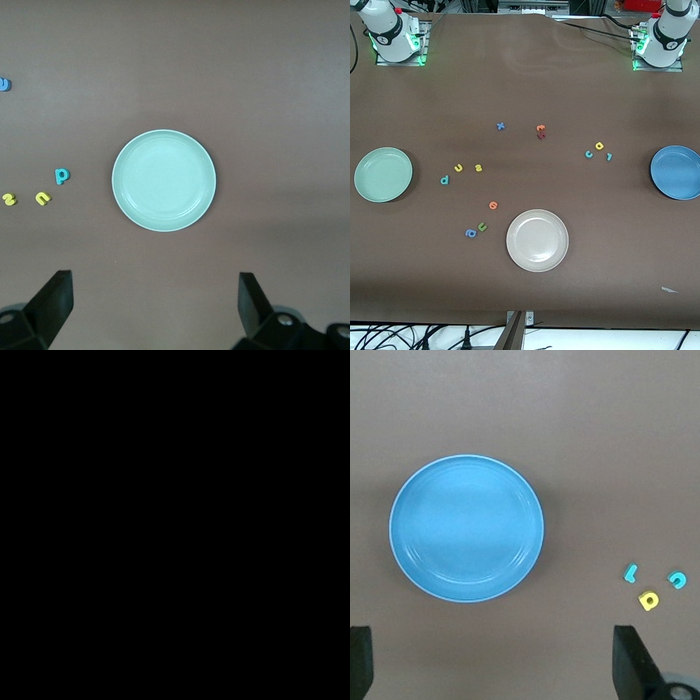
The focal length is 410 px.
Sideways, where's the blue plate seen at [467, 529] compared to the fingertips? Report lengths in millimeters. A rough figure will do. left: 61
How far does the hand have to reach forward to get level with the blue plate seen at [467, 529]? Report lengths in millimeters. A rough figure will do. 386
